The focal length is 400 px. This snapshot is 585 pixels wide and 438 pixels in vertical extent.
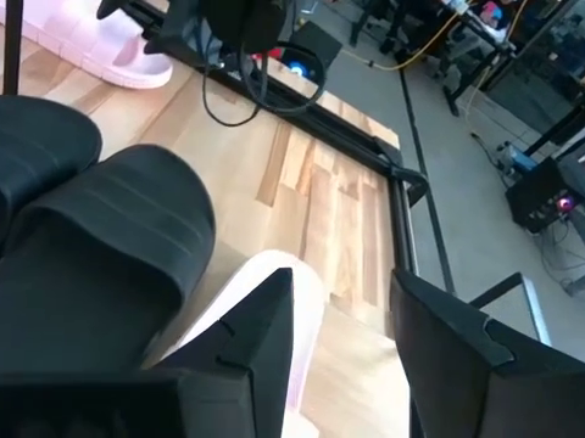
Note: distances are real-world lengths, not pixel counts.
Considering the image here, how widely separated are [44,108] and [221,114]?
0.902ft

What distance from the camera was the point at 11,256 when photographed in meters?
0.226

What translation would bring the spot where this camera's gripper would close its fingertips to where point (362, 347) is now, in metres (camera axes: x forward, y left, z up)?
(0.243, -0.046, -0.096)

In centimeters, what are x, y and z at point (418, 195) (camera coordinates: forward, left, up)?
(66.8, -21.5, 4.1)

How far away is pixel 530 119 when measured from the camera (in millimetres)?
4491

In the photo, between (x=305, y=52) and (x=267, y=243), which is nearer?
(x=267, y=243)

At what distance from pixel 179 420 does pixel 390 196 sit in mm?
623

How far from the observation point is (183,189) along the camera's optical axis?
0.988ft

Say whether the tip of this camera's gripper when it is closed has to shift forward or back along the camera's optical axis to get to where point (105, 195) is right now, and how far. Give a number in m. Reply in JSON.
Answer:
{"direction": "forward", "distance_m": 0.131}

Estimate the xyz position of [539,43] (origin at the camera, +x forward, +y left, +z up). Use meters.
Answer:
(4.199, -2.719, 1.940)

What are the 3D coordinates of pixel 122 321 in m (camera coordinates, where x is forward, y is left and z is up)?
(0.234, 0.097, -0.059)

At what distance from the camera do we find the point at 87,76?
0.467 m

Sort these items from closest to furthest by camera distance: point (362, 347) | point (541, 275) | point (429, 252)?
point (362, 347) → point (429, 252) → point (541, 275)

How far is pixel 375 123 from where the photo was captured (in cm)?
79.4

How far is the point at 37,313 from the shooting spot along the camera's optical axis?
0.715 ft

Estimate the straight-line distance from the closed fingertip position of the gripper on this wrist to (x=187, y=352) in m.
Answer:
0.054

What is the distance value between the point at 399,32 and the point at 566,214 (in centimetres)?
258.5

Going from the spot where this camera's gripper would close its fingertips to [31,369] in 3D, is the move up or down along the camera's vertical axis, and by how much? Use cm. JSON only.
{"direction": "down", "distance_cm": 5.7}

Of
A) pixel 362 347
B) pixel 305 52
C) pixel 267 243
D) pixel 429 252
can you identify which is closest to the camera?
pixel 362 347

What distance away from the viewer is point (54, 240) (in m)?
0.232

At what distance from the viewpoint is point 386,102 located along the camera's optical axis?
3353 mm

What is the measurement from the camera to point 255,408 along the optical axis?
6.4 cm

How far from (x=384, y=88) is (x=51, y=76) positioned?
11.371 ft

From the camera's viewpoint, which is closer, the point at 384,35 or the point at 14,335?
the point at 14,335

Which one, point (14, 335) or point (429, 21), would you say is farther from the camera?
point (429, 21)

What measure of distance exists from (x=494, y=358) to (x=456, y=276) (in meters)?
2.329
